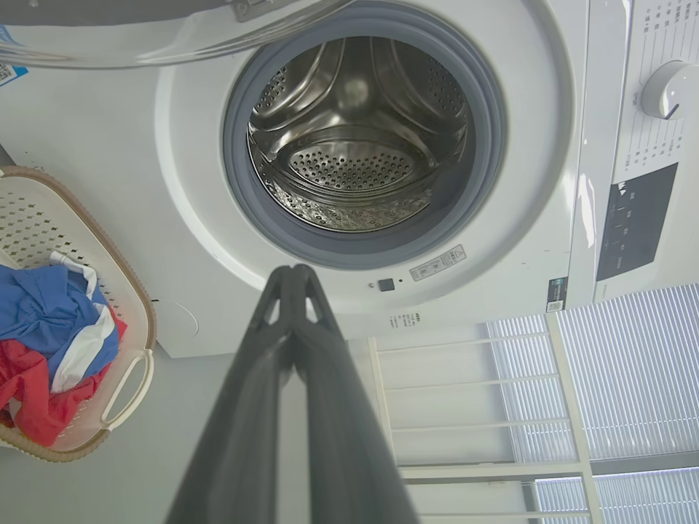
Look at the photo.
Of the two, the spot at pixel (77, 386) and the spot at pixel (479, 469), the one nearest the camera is the spot at pixel (77, 386).
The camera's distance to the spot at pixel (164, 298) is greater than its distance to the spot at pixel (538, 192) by 120 mm.
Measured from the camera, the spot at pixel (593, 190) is 461 mm away.
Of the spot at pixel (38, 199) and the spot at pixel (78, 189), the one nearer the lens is the spot at pixel (38, 199).
